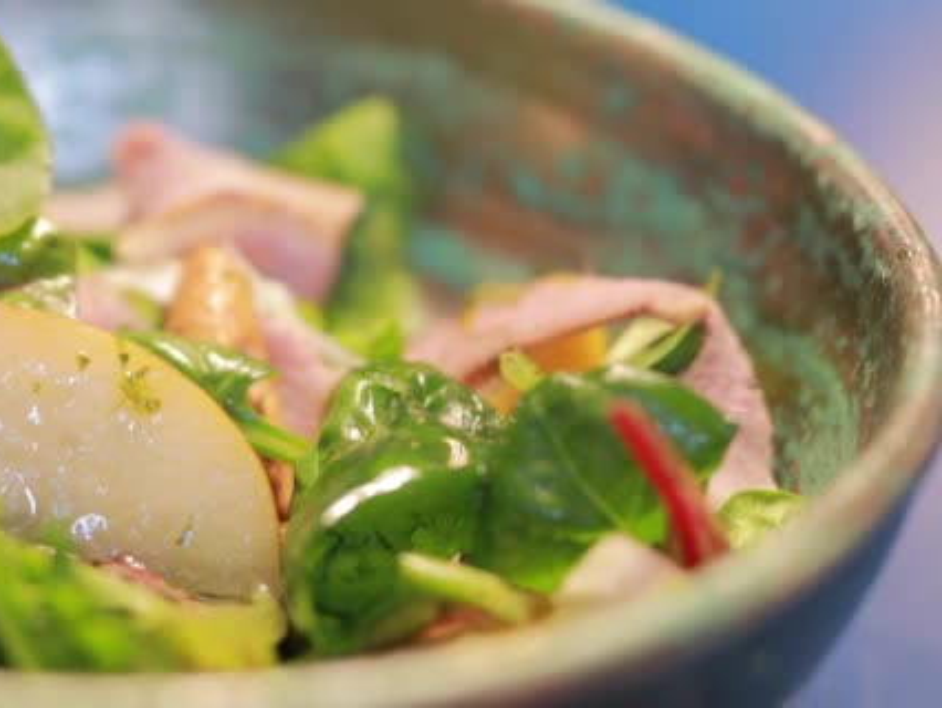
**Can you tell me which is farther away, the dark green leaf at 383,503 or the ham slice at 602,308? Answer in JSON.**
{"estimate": "ham slice"}

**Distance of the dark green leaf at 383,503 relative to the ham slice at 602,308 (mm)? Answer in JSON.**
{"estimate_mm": 72}

